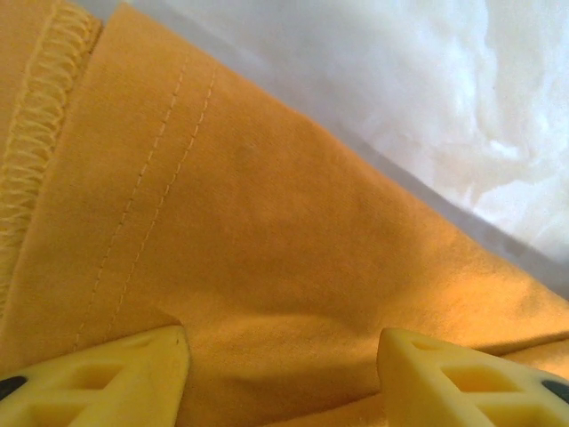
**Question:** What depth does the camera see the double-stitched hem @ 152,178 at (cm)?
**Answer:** 8.2 cm.

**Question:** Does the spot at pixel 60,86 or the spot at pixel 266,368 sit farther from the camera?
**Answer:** The spot at pixel 266,368.

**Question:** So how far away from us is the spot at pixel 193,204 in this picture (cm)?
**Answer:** 8.6 cm.

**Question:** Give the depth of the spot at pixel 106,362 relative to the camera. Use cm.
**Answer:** 7.2 cm.

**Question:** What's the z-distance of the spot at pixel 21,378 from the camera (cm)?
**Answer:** 6.4 cm.

